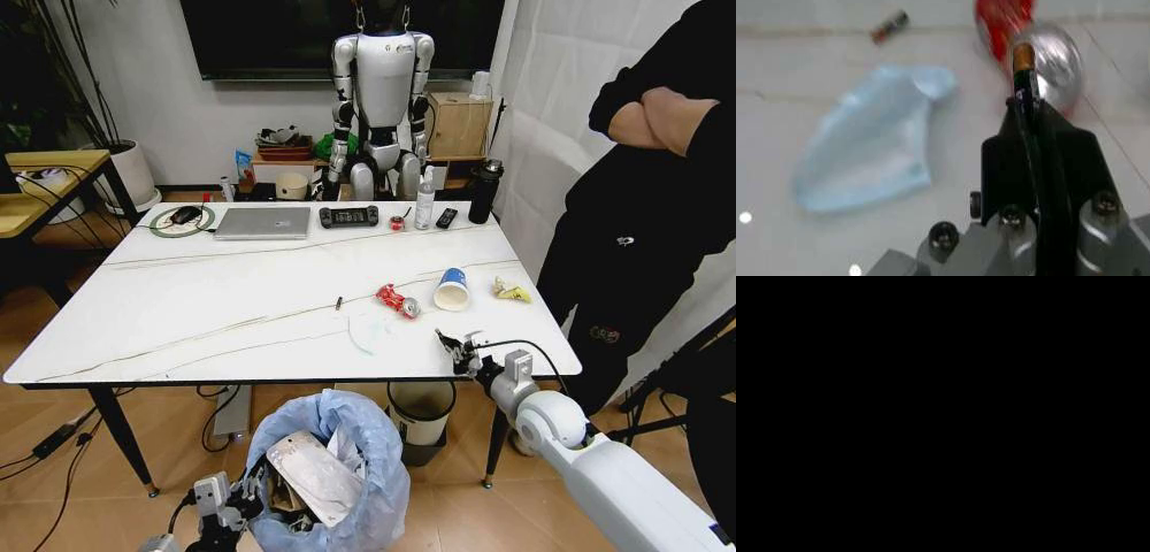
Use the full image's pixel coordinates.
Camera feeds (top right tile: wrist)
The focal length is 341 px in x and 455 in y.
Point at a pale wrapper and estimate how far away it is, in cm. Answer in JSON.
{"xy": [872, 141], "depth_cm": 25.5}
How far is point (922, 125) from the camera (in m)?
0.259
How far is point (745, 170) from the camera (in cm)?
25.5
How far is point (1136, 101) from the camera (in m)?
0.249
